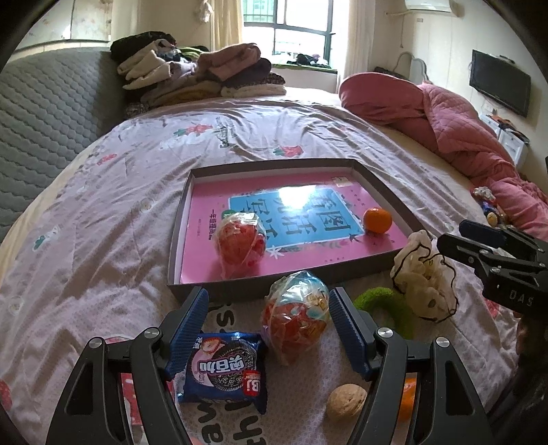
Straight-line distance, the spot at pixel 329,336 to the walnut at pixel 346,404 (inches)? ~2.6 inches
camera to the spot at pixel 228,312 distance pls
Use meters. ~0.186 meters
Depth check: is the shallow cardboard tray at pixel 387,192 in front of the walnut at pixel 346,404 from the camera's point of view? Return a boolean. false
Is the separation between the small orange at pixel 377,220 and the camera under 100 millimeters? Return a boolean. false
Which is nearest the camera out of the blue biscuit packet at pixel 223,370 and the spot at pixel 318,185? the blue biscuit packet at pixel 223,370
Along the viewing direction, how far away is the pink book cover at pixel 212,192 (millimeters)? ~319 millimeters
